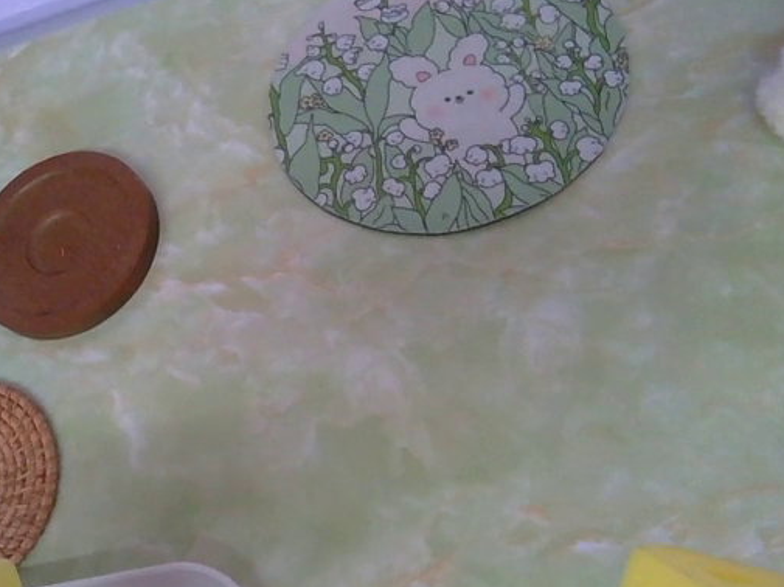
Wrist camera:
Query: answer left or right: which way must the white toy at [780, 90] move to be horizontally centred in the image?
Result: Left.
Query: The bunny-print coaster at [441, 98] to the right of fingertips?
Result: Yes.
